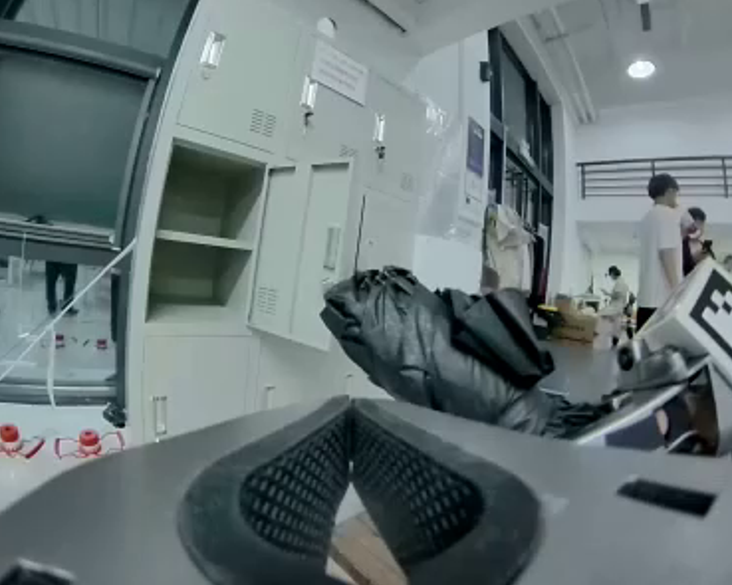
- Of point (613, 252) and point (215, 252), is the latter farther from the camera? Write 1 for yes and 0 for no.
= 0
- Could you tell me how far apart point (215, 252) and point (193, 359) really are in mm? Just the number.
= 503
- Is point (377, 294) or is point (483, 371) the farther one from the camera?
= point (377, 294)
- Need the closer of point (193, 359) and point (608, 302) to the camera.
= point (193, 359)
- What's the distance to point (219, 413) from the camera position in mm? Just the number.
= 714
- distance from point (377, 294) to point (219, 413) in mm? Just the number.
= 713
